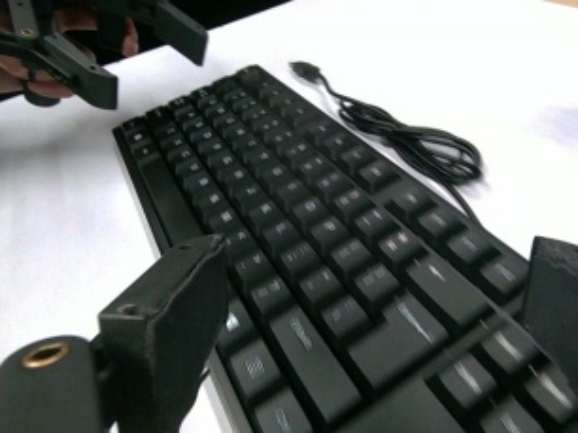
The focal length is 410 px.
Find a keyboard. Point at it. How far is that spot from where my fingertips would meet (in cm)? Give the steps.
Where the fingertips would meet: at (366, 251), depth: about 11.2 cm
Keyboard: at (376, 358), depth: about 14.6 cm
Ahead = object depth - fingertip depth = 14.6 - 11.2 = 3.4 cm
Right of the fingertips: about 0.6 cm
Down from the fingertips: about 4.0 cm
Distance = sqrt(ahead^2 + right^2 + down^2) = sqrt(3.4^2 + 0.6^2 + 4.0^2) = 5.3 cm
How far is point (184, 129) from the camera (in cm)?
29.2
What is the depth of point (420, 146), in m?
0.249
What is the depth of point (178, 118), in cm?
30.3
